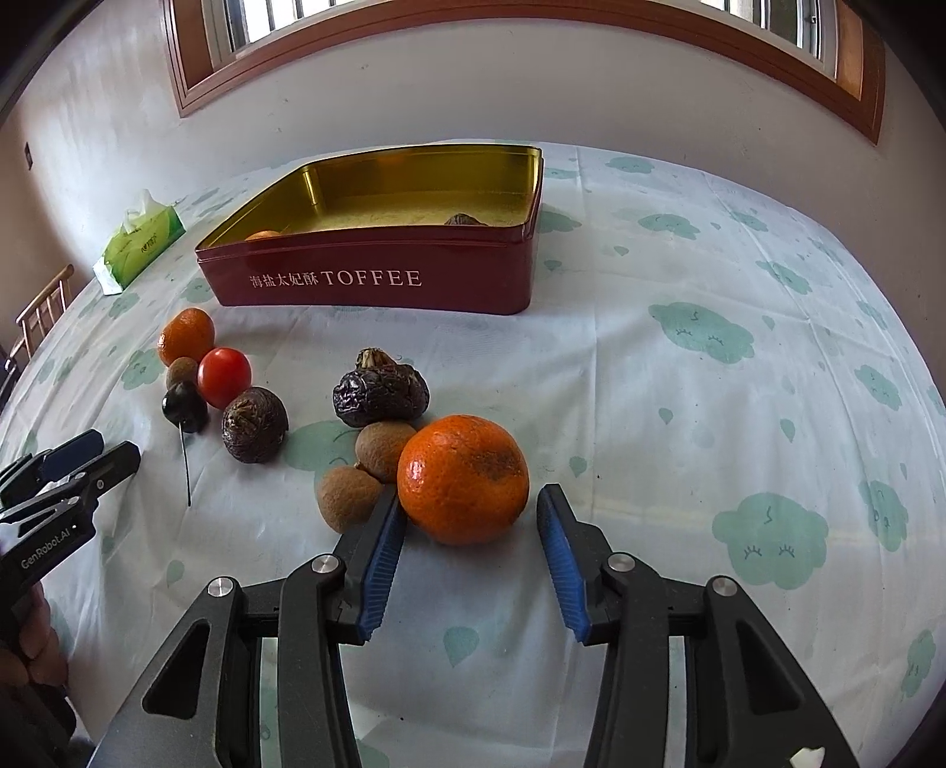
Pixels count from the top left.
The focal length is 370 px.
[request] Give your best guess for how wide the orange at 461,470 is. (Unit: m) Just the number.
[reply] 0.039
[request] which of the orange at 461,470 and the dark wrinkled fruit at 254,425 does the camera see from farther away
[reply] dark wrinkled fruit
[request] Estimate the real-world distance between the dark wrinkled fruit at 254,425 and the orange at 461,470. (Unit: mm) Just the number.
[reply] 96
